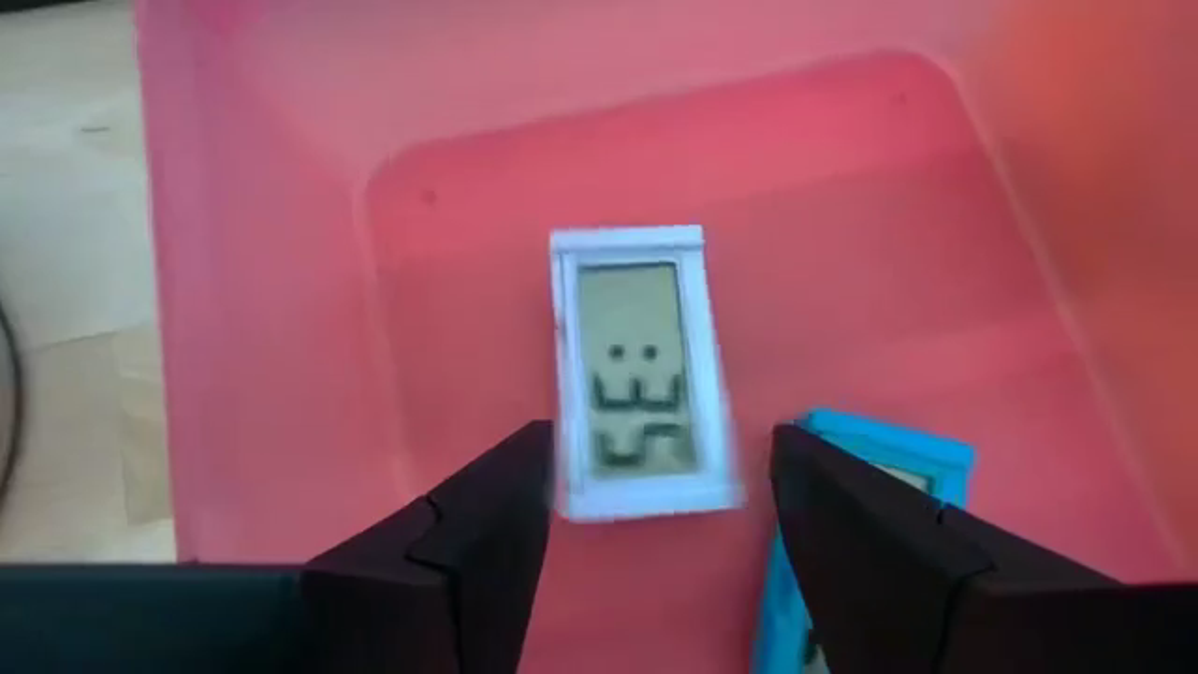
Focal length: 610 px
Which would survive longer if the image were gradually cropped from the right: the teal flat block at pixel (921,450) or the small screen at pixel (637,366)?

the small screen

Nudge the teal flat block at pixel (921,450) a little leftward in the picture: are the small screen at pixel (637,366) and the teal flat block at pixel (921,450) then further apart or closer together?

closer together

